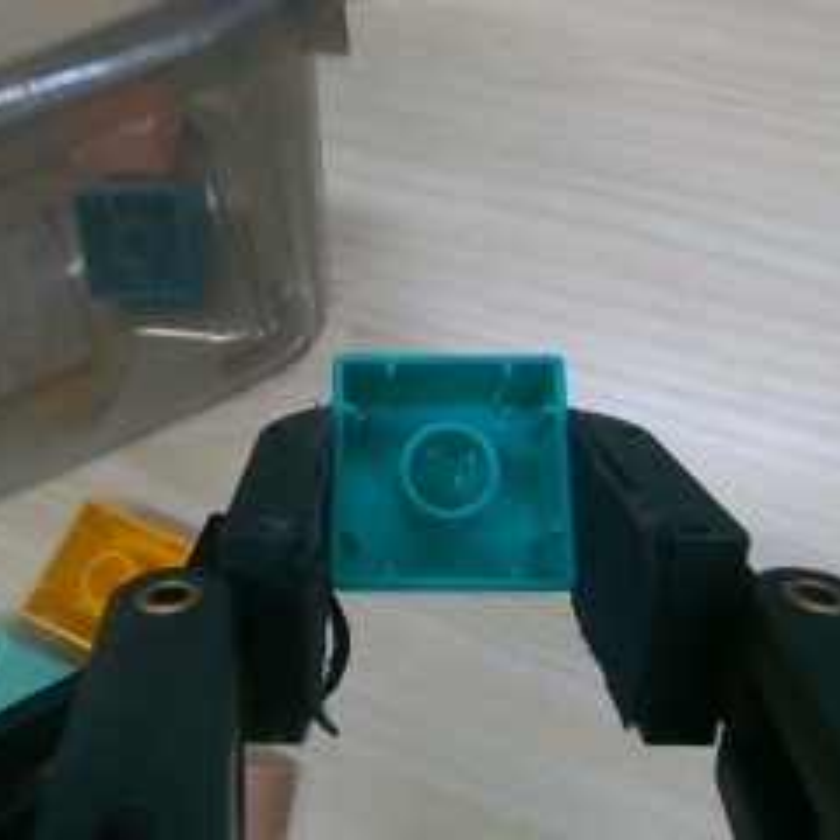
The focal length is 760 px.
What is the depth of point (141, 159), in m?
0.132
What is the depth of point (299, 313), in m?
0.205
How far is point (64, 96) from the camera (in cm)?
10.0
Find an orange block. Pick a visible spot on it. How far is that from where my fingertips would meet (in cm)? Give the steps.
Where the fingertips would meet: at (443, 478), depth ≈ 11.2 cm
Orange block: at (113, 547), depth ≈ 19.2 cm
Forward = object depth - fingertip depth = 19.2 - 11.2 = 8.0 cm
Right of the fingertips ≈ -7.7 cm
Down from the fingertips ≈ 2.4 cm
Total distance = √(forward² + right² + down²) = √(8.0² + (-7.7)² + 2.4²) = 11.4 cm
